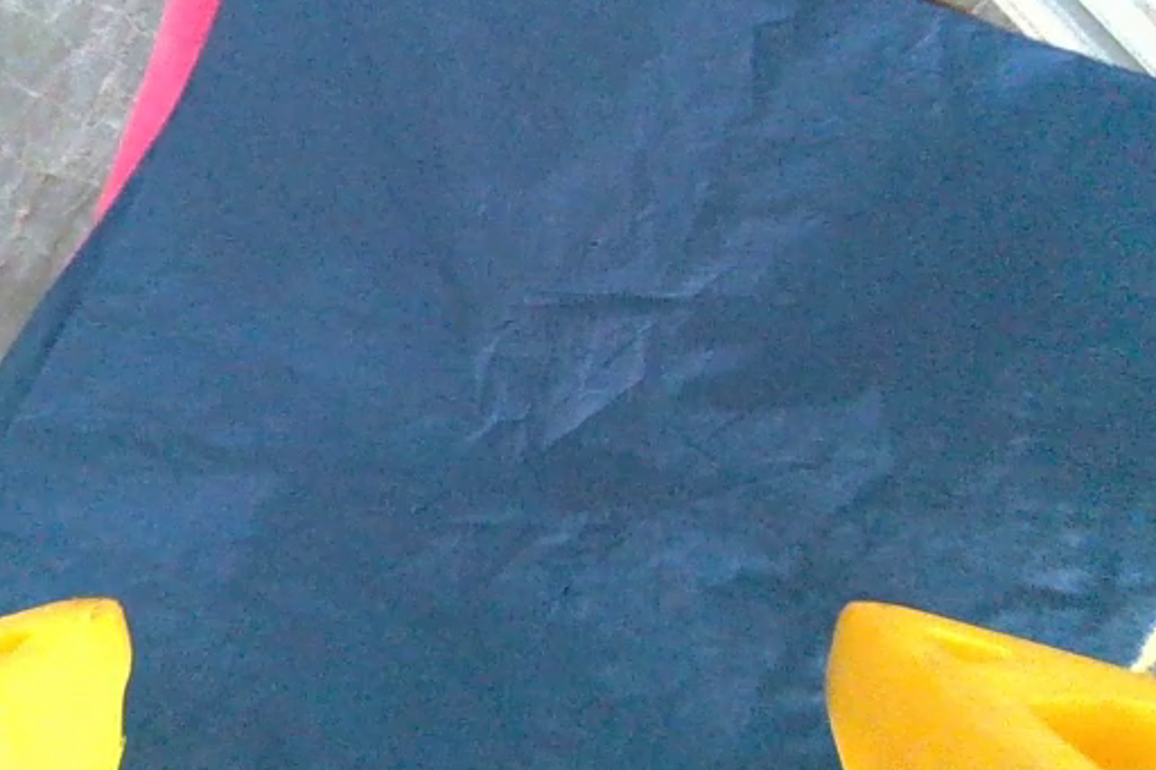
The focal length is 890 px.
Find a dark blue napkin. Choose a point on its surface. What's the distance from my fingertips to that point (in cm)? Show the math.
Where the fingertips would meet: pixel (482, 645), depth ≈ 9.3 cm
Dark blue napkin: pixel (597, 292), depth ≈ 15.9 cm
Forward = object depth - fingertip depth = 15.9 - 9.3 = 6.6 cm
Right of the fingertips ≈ 2.1 cm
Down from the fingertips ≈ -3.9 cm
Total distance = sqrt(forward^2 + right^2 + down^2) = sqrt(6.6^2 + 2.1^2 + (-3.9)^2) = 7.9 cm
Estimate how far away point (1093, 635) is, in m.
0.138
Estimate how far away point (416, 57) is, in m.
0.168
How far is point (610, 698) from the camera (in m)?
0.152
